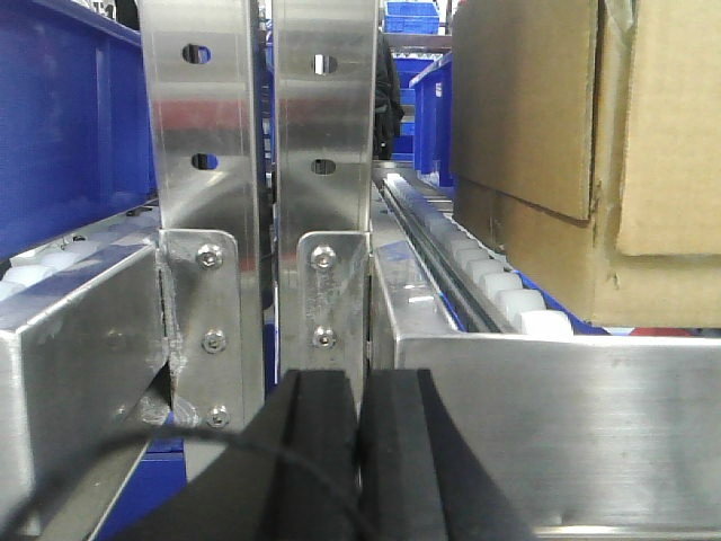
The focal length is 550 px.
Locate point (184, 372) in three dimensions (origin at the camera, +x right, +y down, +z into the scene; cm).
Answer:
(-9.0, 6.9, 30.5)

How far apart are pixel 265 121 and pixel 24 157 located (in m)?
0.196

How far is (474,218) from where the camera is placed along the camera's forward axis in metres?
0.501

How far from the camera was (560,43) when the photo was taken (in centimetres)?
28.8

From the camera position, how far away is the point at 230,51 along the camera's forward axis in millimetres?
245

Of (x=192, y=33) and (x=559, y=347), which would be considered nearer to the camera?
(x=559, y=347)

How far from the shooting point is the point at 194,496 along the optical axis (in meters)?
0.071

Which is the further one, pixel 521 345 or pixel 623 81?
pixel 623 81

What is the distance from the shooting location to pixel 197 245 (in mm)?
272

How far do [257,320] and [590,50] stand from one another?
0.709 ft

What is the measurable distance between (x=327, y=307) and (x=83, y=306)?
132 mm

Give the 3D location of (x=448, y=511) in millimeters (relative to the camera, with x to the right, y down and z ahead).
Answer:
(12, 33, 71)

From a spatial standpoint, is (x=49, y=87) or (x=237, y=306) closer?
(x=237, y=306)

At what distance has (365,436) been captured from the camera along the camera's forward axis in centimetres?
9.2

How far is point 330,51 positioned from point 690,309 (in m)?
0.209

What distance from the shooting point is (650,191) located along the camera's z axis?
0.800ft

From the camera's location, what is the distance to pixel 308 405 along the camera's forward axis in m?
0.098
